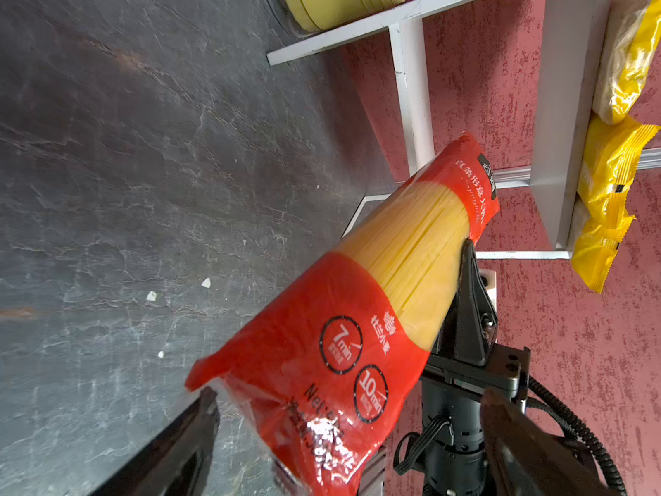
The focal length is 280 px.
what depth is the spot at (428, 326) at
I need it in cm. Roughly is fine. 15
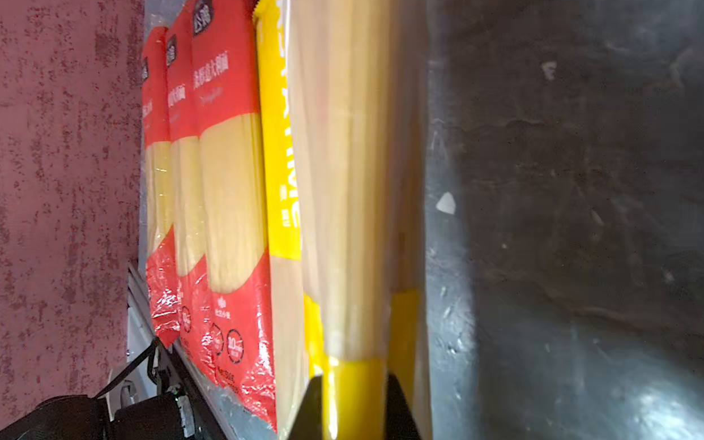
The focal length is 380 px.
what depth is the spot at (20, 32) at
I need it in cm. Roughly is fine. 46
